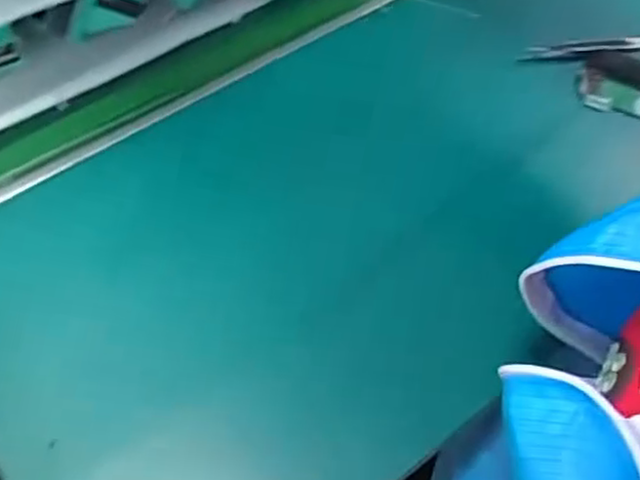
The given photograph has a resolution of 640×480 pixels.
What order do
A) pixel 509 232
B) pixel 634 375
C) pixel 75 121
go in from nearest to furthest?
pixel 634 375
pixel 75 121
pixel 509 232

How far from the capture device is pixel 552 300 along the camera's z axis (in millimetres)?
376

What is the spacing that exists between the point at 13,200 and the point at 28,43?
115mm

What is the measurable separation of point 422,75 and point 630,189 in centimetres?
18.3

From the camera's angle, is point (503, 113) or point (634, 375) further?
point (503, 113)

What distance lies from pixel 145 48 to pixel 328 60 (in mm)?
144

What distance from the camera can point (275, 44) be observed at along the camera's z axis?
1.839ft

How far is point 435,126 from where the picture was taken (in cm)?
55.7

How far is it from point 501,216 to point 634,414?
258 mm

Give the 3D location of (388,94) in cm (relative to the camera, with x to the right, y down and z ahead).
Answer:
(5.6, -11.9, 56.6)

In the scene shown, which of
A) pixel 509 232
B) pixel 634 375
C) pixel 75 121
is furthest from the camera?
pixel 509 232

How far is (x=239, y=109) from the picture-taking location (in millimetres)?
537

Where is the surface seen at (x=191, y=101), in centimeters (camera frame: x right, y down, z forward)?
(-9.7, -10.4, 52.4)

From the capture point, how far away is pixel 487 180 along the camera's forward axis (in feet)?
1.78

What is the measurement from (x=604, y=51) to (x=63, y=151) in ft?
1.40

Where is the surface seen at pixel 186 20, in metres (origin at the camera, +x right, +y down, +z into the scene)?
(-0.103, -0.170, 0.538)

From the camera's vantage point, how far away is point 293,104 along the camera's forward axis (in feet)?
1.81

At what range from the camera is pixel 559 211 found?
53.2 centimetres

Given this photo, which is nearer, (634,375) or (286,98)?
(634,375)

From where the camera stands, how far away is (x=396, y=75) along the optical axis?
0.57m

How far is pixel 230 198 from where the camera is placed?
0.52 m

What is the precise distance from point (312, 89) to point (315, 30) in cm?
5.2

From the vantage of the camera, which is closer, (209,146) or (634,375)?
(634,375)
